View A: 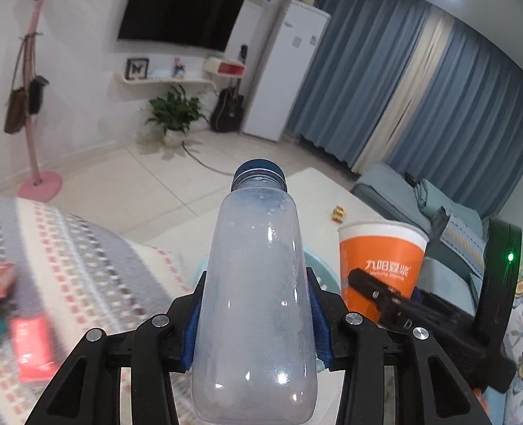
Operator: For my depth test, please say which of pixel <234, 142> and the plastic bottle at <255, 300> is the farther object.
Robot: pixel <234, 142>
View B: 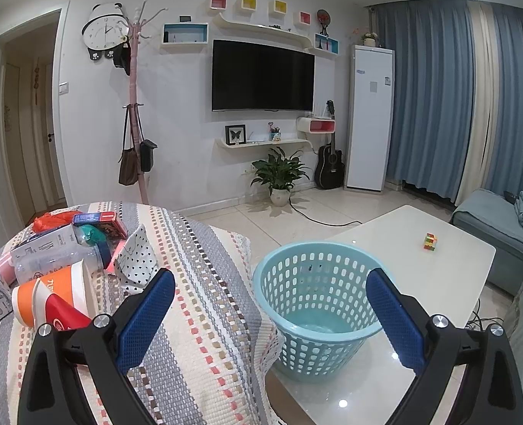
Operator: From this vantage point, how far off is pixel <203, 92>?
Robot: 173 centimetres
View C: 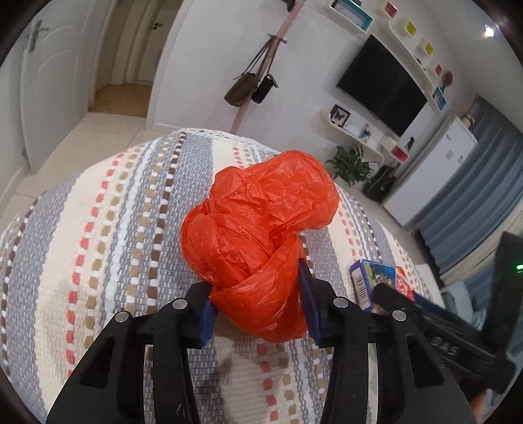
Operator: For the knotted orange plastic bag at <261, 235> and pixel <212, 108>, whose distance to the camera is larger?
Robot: pixel <212, 108>
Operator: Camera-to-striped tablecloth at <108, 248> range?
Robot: 11 centimetres
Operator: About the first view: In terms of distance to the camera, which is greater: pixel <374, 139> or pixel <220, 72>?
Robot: pixel <374, 139>
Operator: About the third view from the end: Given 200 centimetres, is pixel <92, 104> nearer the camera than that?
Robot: yes
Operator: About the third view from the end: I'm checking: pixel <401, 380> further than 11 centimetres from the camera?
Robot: no
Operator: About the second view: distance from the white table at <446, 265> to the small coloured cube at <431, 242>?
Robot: 15 centimetres
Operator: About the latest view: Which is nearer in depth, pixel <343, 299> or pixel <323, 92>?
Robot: pixel <343, 299>
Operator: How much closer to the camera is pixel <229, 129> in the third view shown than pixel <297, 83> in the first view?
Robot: 64 centimetres
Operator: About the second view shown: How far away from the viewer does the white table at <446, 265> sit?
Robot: 74 centimetres
